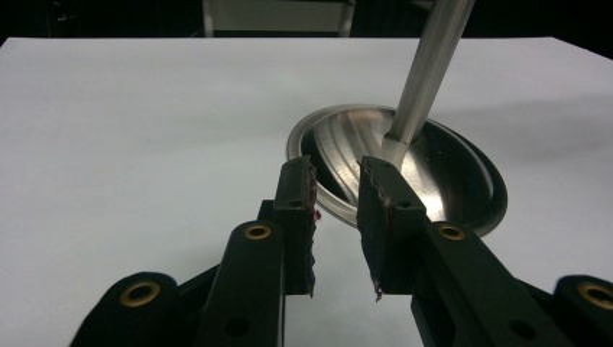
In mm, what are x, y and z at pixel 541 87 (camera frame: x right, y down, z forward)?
(282, -104, 373)

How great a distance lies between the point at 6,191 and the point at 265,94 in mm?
180

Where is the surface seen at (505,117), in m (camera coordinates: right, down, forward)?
(0.188, -0.053, 0.295)

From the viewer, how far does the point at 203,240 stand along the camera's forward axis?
0.15 meters

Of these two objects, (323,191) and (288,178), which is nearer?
(288,178)

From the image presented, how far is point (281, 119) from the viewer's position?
242mm

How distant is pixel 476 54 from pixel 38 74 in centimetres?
50.3

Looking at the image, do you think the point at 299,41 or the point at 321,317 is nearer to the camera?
the point at 321,317

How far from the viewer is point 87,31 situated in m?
1.55

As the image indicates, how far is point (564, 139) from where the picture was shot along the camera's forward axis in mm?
276

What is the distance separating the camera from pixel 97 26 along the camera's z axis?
1588 millimetres

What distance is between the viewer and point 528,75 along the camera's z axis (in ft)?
1.32

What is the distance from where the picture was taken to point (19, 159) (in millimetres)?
175

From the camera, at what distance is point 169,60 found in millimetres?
302

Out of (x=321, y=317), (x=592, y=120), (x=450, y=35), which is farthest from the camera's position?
(x=592, y=120)

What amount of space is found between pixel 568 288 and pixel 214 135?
200 millimetres

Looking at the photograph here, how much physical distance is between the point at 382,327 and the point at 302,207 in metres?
0.08

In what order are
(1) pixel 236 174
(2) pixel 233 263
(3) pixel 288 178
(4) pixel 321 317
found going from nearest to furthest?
(2) pixel 233 263, (3) pixel 288 178, (4) pixel 321 317, (1) pixel 236 174

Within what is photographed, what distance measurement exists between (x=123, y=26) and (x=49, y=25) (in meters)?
0.51

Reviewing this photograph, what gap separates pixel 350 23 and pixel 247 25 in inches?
21.48

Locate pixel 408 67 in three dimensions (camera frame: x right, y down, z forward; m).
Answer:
(0.119, -0.125, 0.367)

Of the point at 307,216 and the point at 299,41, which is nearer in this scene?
the point at 307,216

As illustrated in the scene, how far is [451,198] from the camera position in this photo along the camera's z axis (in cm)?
18.8
